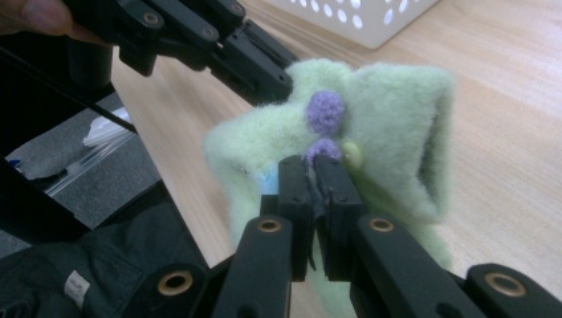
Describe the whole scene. Black gripper jaws are at a soft, pale green fabric item with purple pompoms on a light wood-look table. Part of a white basket with holes shows at the top. To the left are some fingers, dark fabric and a grey floor.
depth of the spot at (202, 273) 5.7 cm
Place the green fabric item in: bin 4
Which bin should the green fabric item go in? Bin 4
For this image, determine the depth of the spot at (60, 259). 28.9 cm
What's the range from the camera to the purple pompoms seen at (325, 111)? 10.0 cm
What's the camera's distance to the spot at (127, 274)? 27.1 cm
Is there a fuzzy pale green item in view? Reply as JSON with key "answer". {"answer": "yes"}
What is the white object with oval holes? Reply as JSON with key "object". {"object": "basket"}
